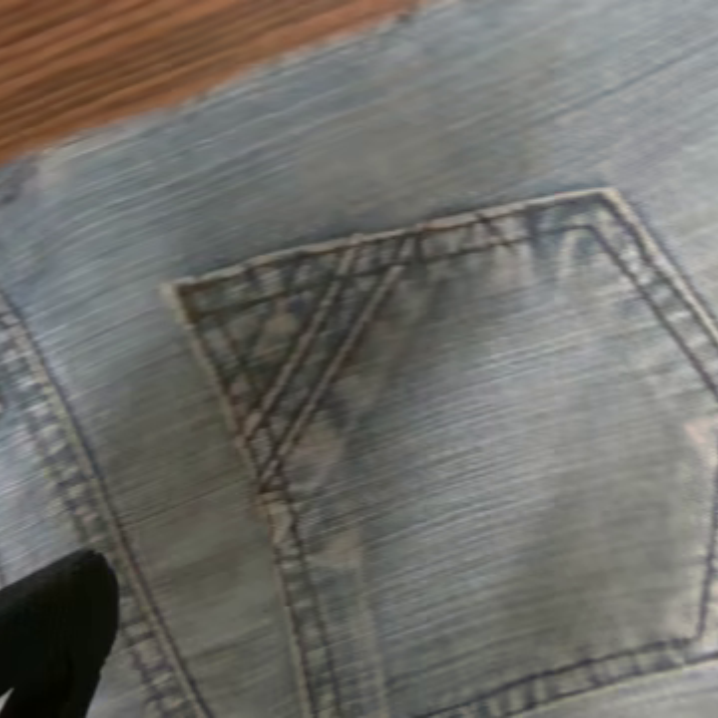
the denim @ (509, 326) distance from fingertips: 0.09 m
